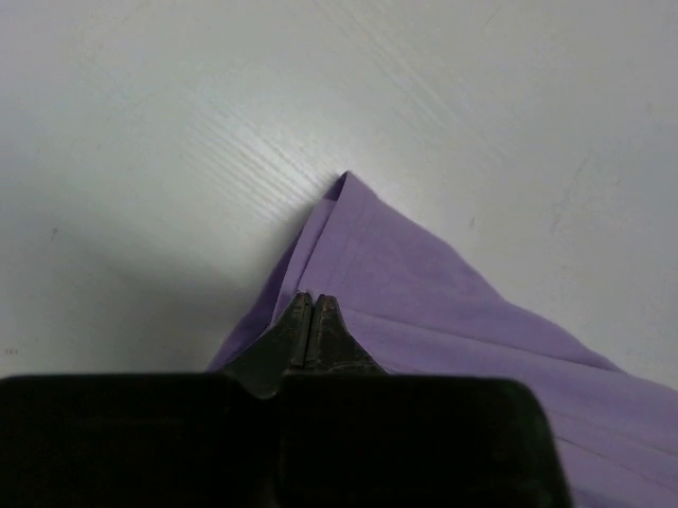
<question>Less than 40 cm between the lens and the purple cloth at (424, 286)? Yes or no?</question>
<answer>Yes.</answer>
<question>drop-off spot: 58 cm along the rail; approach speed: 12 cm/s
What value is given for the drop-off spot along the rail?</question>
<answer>58 cm</answer>
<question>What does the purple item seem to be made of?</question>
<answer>Soft fabric</answer>
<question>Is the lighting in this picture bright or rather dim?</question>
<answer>Rather dim</answer>
<question>In terms of depth, which comes first from the camera: point (642, 259) or point (279, 276)?</question>
<answer>Point (279, 276).</answer>
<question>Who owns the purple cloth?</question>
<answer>The photo can't tell me that.</answer>
